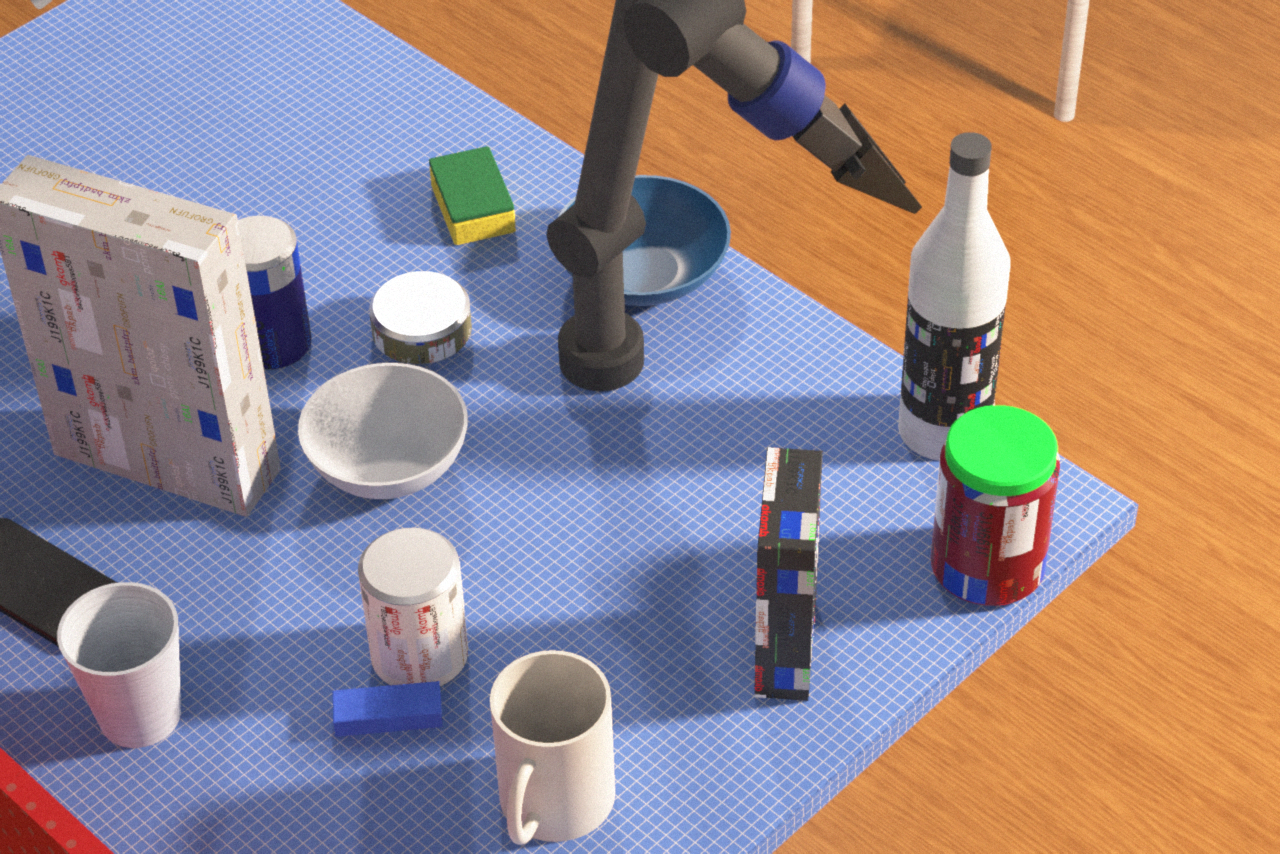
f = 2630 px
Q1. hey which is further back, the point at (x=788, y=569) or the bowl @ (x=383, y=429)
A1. The bowl @ (x=383, y=429)

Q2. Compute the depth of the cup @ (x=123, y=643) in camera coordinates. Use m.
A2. 1.96 meters

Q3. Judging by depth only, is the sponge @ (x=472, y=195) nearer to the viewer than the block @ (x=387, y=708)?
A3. Nope

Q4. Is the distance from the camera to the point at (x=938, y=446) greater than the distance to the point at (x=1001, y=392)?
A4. Nope

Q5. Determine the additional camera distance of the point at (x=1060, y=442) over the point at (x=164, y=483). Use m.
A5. 1.10 meters

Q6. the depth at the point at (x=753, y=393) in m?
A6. 2.19 meters

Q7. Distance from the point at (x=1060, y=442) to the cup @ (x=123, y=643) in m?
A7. 1.56 meters

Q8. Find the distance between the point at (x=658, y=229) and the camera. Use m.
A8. 2.32 meters

